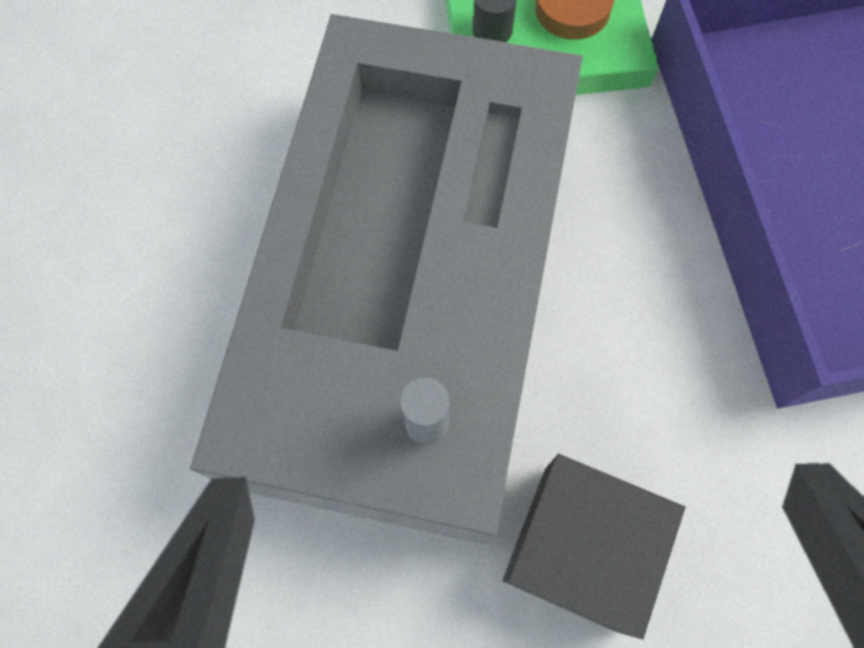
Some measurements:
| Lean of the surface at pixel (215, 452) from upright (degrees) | 90° |
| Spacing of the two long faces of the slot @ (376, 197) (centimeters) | 4 centimetres |
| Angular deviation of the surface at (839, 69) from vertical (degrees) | 90° |
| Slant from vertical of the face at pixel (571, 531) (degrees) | 90° |
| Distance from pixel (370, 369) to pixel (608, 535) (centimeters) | 8 centimetres |
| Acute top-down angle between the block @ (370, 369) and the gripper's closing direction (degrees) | 77° |
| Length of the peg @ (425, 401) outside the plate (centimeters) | 3 centimetres |
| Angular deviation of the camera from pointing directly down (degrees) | 19° |
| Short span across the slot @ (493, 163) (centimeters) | 1 centimetre |
